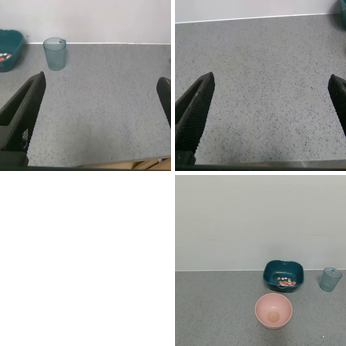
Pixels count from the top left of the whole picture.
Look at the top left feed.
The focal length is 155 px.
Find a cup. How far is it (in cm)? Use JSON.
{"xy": [54, 53], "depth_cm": 55.9}
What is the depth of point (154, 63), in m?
0.724
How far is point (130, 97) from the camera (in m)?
0.584
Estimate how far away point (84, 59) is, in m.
0.700
